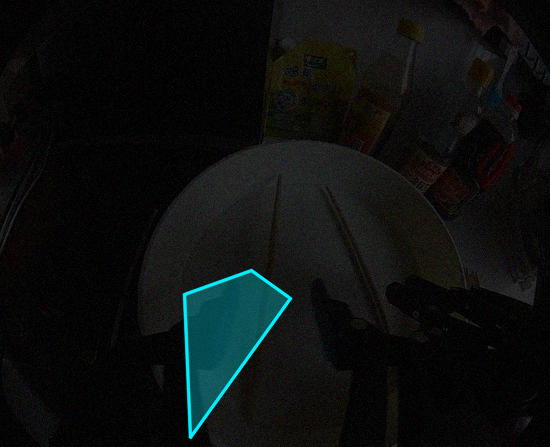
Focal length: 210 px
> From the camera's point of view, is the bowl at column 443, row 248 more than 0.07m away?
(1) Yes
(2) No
(1) Yes
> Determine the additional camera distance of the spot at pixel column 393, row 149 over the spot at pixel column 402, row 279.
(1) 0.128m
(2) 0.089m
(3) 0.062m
(2) 0.089m
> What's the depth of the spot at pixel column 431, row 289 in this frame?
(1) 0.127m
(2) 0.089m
(1) 0.127m
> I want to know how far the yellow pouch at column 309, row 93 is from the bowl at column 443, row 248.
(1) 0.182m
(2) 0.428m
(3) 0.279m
(3) 0.279m
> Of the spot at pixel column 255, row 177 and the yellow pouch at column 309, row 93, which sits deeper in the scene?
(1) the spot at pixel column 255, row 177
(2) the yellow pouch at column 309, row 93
(2) the yellow pouch at column 309, row 93
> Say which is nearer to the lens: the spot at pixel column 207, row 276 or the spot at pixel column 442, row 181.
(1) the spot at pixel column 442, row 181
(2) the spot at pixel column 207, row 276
(2) the spot at pixel column 207, row 276
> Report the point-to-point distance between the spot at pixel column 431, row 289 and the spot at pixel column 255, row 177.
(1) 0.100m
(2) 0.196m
(2) 0.196m
